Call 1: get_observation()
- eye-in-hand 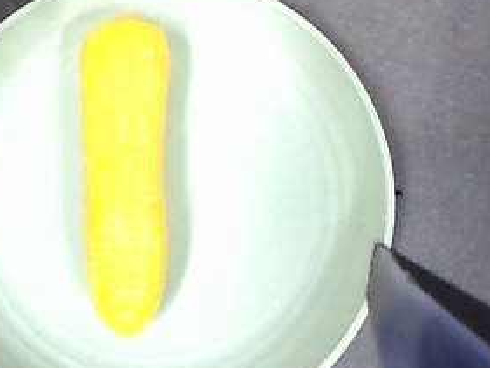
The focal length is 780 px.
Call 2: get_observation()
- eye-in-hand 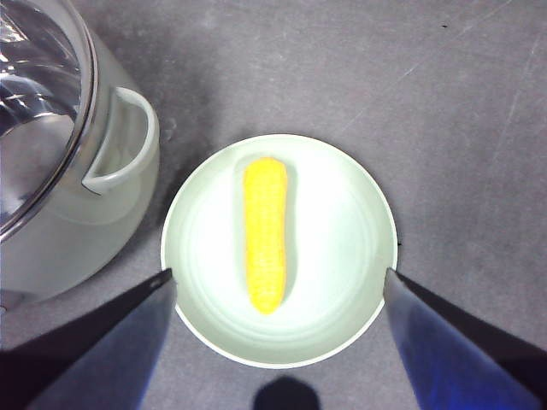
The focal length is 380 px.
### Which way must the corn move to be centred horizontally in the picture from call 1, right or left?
Right.

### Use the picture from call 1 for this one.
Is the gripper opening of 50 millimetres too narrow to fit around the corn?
Nope.

